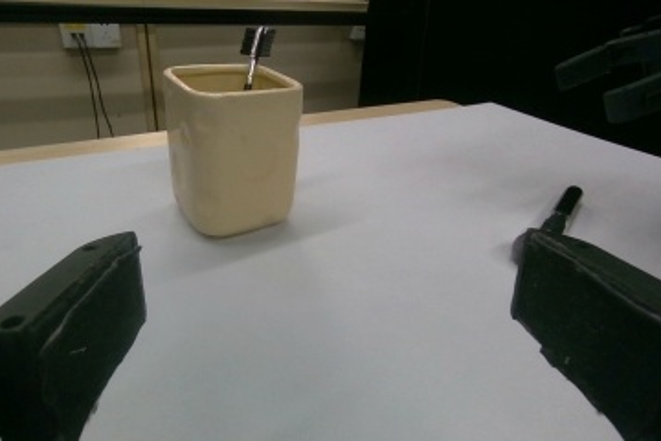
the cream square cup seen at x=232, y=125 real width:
3.7in
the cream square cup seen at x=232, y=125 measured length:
5.2in
